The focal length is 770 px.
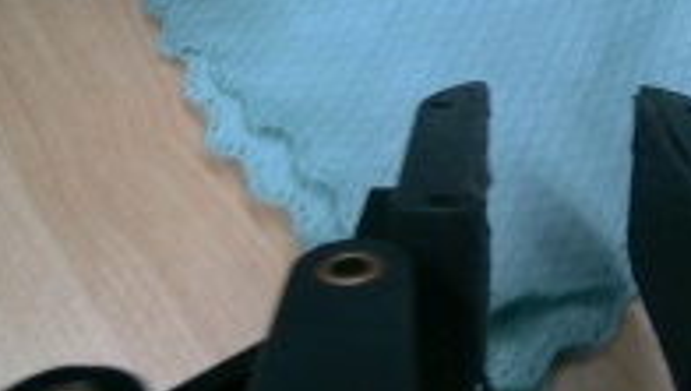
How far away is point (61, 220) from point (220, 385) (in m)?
0.086

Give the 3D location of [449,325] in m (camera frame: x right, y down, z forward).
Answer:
(0.010, 0.012, 0.072)

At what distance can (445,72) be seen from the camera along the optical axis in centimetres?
13.5

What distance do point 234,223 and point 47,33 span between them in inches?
2.50

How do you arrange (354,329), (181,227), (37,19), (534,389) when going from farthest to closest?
(37,19) > (181,227) > (534,389) > (354,329)

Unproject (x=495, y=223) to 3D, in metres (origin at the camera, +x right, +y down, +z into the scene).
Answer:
(0.022, 0.004, 0.109)

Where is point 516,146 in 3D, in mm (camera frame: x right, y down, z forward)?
(27, -8, 117)

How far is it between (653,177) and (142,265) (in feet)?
0.288

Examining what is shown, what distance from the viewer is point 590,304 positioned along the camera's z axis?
3.95 inches

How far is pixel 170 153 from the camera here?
0.477 feet

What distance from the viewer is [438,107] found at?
0.294ft

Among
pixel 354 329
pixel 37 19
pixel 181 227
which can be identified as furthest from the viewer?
pixel 37 19

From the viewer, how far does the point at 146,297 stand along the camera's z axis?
0.437 feet

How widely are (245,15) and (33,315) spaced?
0.065 meters

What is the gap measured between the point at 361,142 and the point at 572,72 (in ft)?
0.124

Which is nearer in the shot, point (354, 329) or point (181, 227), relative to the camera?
point (354, 329)

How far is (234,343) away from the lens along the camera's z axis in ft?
0.413

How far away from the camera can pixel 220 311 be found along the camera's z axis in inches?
5.07

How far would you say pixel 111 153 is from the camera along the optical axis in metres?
0.148

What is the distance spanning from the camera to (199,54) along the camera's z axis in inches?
6.06

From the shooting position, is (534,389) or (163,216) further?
(163,216)

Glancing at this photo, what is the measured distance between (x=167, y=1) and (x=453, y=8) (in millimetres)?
58

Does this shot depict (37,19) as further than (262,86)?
Yes
